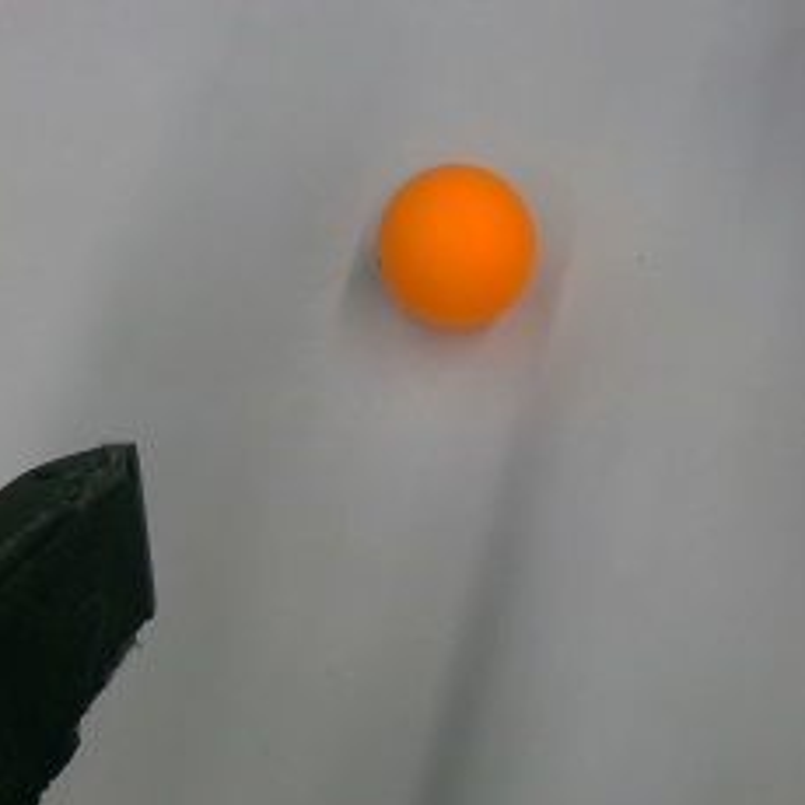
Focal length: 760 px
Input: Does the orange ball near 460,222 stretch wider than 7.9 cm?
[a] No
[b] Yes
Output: a
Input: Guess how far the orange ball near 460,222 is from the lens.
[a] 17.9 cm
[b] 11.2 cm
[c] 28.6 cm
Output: a
